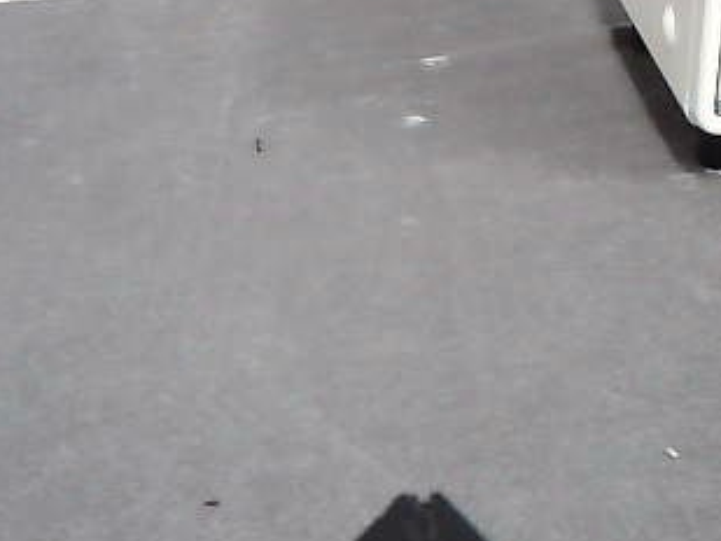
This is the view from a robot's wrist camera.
Prompt: From where this photo was taken, how far away is point 689,532?
Response: About 27.2 cm.

Prompt: Checking: how far is point 577,518 from point 689,532?
Response: About 2.9 cm.

Prompt: Camera-to-point 577,518 range?
Response: About 28.1 cm.

Prompt: What distance is point 533,474 from the camera at?
Response: About 29.7 cm.

Prompt: Between point 533,474 and point 208,255, what's the distance?
Response: About 17.9 cm.

Prompt: Which object lies further away from the lens, point 554,378 or point 694,1?
Response: Point 694,1.

